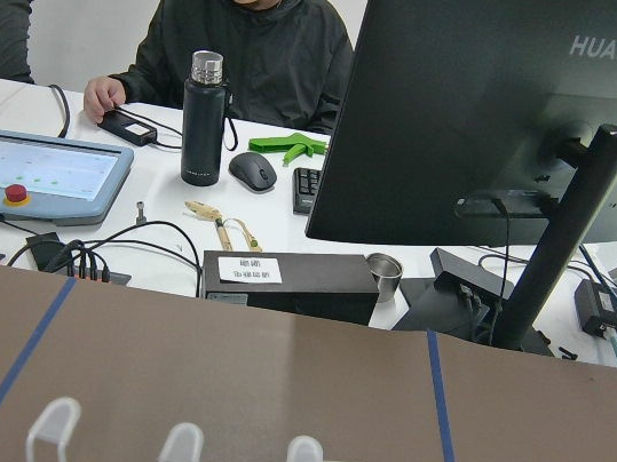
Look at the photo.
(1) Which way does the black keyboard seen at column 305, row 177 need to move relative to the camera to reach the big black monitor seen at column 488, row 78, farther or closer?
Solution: closer
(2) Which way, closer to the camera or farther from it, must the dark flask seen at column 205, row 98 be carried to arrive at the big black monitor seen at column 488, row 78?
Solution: closer
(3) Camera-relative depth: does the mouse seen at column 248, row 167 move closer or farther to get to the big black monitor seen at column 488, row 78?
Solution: closer
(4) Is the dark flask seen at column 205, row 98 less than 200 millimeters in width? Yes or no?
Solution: yes
